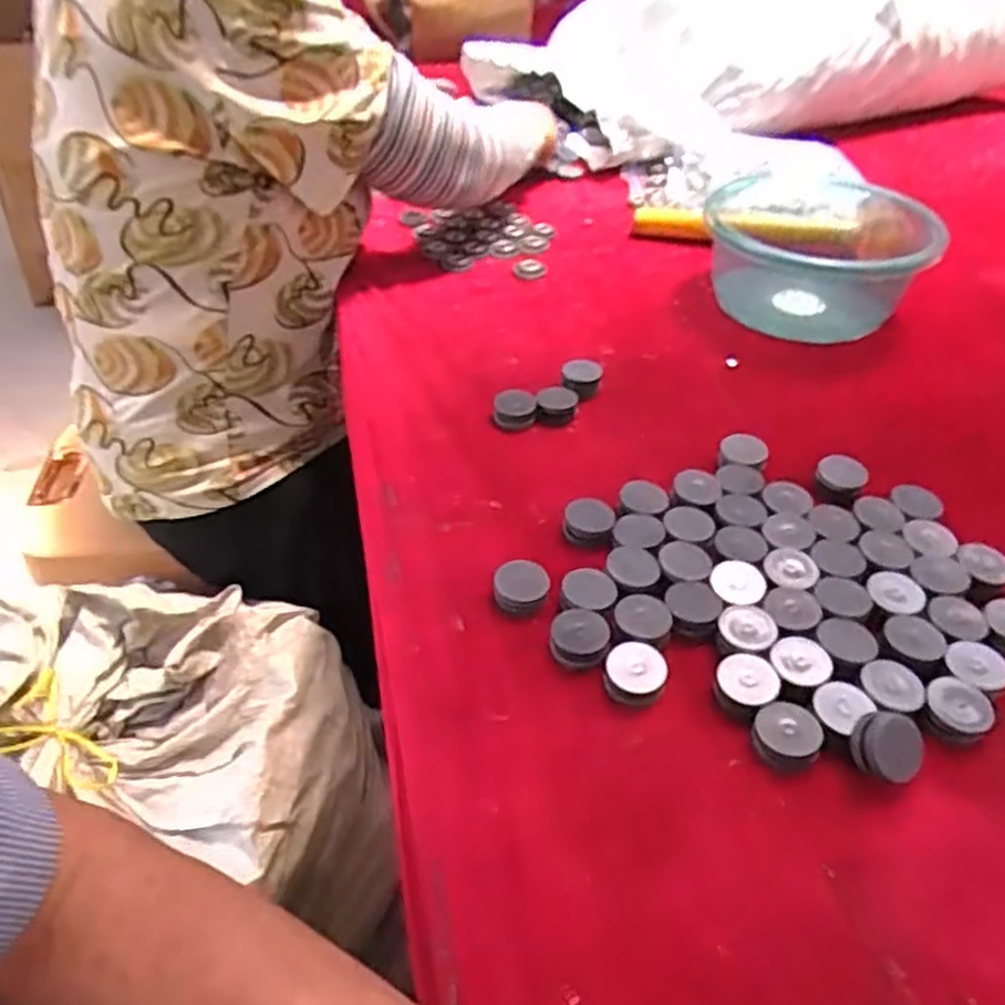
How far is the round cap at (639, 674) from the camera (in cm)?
45.1
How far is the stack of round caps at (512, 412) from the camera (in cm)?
63.8
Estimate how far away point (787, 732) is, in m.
0.417
